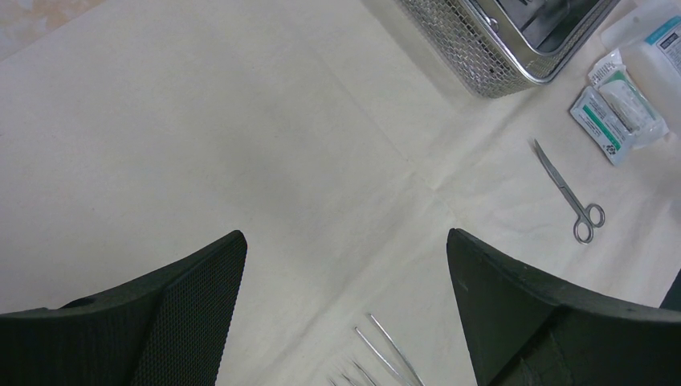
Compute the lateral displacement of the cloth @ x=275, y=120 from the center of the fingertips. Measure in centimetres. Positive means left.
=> 6.1
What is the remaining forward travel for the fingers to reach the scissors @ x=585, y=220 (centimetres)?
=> 14.9
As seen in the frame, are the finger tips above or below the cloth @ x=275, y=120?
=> below
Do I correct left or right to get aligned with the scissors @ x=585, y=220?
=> right
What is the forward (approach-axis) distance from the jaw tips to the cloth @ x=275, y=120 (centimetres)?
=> 15.8
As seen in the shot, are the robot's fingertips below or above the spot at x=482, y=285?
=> above
